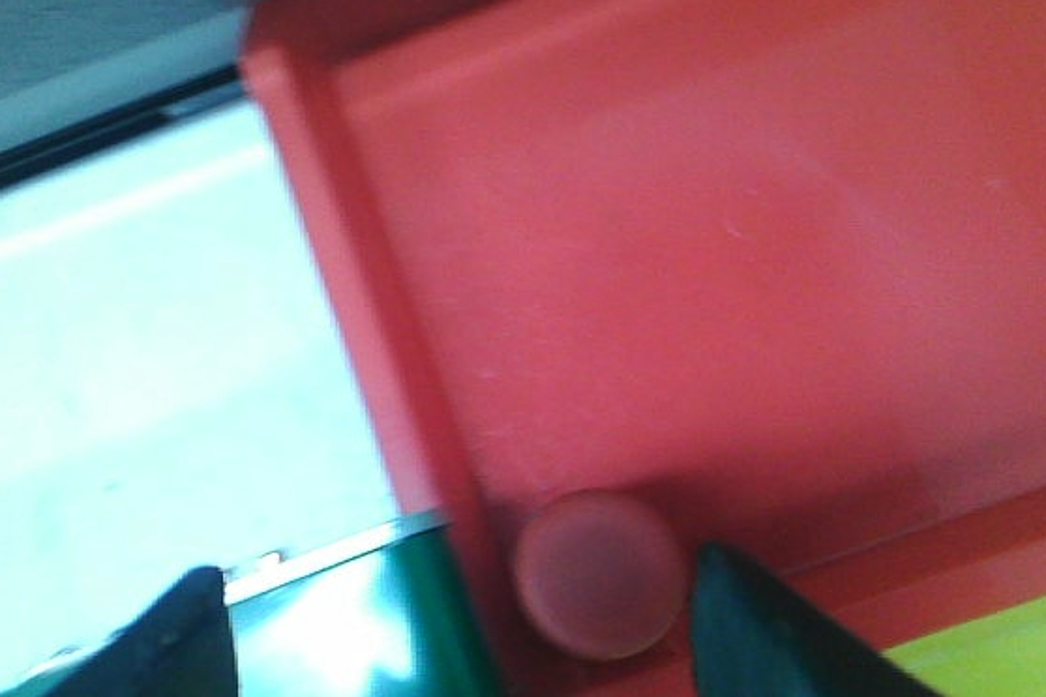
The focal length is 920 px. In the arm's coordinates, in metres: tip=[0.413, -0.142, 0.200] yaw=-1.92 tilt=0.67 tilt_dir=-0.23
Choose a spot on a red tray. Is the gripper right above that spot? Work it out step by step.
Red tray: pixel (685, 229)
Spot straight below the gripper: (523, 647)
Gap right in the picture ≈ 0.058 m
Gap up in the picture ≈ 0.130 m
Picture right, in the arm's axes = (cos(yaw), sin(yaw)) = (cos(-1.92), sin(-1.92)) = (-0.342, -0.940)
Picture up, in the arm's axes = (-sin(yaw), cos(yaw)) = (0.940, -0.342)
Move = gap right * picture right + gap up * picture up = 0.058 * (-0.342, -0.940) + 0.130 * (0.940, -0.342) = (0.102, -0.099) m
Goal = tip + move = (0.413, -0.142) + (0.102, -0.099) = (0.515, -0.241) m
Length of the move = sqrt(0.102^2 + (-0.099)^2) = 0.142 m
Lined up (within 0.02 m)? 0.142 >= 0.02, so no
